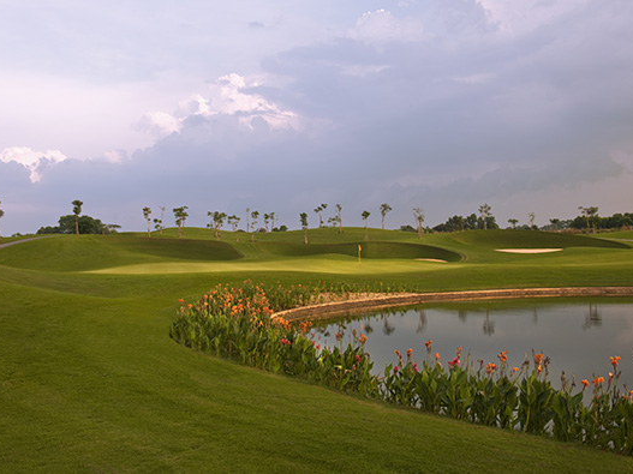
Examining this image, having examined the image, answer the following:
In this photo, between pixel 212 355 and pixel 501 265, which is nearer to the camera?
pixel 212 355

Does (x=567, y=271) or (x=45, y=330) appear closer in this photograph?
(x=45, y=330)

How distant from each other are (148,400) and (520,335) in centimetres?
1266

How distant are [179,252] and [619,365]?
54624 mm

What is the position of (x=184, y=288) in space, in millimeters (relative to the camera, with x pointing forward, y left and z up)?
(23179, 6198, -2432)

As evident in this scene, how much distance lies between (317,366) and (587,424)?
4.85m

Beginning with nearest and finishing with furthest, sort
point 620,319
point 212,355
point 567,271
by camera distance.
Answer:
point 212,355, point 620,319, point 567,271

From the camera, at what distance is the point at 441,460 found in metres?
5.59

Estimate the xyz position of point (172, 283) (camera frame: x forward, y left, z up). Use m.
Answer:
(23.78, 6.94, -2.26)

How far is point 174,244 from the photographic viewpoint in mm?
63974

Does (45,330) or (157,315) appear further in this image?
(157,315)

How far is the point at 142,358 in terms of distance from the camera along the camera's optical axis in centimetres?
1020

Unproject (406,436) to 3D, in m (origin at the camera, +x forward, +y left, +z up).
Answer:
(6.36, -1.17, -2.58)

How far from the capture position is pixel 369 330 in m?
18.1

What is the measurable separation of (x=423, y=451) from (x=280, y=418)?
2.09m

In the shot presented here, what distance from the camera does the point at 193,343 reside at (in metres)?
12.0

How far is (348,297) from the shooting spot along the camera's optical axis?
24642mm

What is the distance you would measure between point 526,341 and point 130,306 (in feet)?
42.7

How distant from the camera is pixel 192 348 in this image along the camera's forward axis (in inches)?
470

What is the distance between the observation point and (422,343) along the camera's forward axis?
15065mm

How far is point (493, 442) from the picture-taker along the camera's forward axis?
249 inches

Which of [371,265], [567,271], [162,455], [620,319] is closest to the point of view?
[162,455]

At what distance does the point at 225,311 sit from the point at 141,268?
22.3 metres
